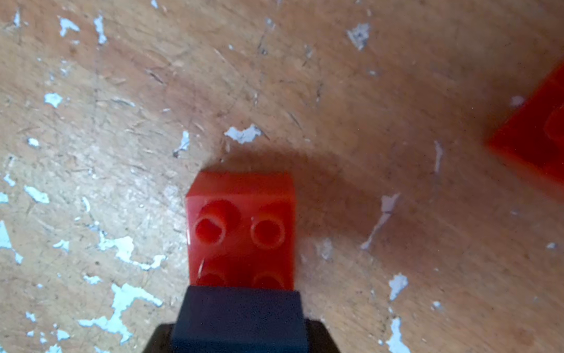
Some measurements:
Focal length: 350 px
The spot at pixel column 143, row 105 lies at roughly 10.9 cm from the camera.
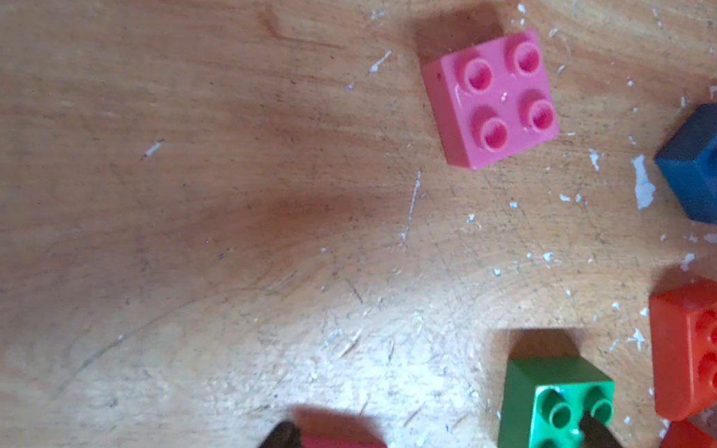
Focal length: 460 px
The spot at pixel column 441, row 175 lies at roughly 14.7 cm from the camera.
